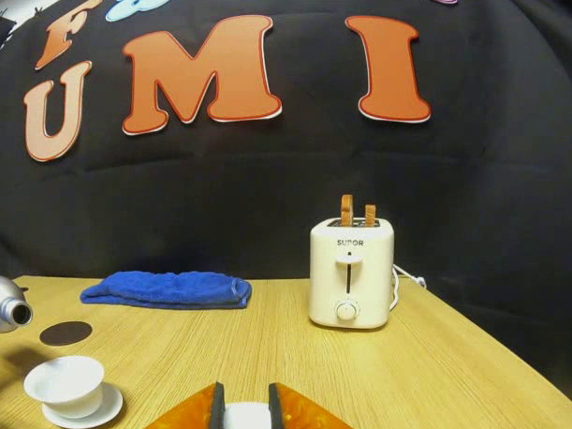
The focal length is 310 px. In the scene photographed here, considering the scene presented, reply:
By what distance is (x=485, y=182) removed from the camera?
0.541m

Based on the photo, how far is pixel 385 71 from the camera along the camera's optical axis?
0.520m

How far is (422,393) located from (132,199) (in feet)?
1.980

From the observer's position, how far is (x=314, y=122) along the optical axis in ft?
1.776

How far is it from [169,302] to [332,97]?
494mm

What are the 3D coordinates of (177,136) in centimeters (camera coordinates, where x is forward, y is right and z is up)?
(54.8, -19.6, 17.7)

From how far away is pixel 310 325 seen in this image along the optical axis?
388mm

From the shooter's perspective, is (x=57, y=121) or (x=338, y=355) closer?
(x=338, y=355)

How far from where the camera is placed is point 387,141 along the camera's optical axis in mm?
541

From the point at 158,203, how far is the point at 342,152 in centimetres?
36.2

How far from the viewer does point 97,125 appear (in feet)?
1.782

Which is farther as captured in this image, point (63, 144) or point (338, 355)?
point (63, 144)

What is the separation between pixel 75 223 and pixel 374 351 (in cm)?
65.9

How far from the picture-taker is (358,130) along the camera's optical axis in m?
0.540

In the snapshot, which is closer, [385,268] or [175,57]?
[385,268]

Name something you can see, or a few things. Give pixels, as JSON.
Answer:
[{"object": "open white porcelain teacup", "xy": [66, 381]}]

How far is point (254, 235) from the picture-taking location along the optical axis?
22.65 inches

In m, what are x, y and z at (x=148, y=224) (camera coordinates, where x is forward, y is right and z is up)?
(0.575, -0.272, -0.014)
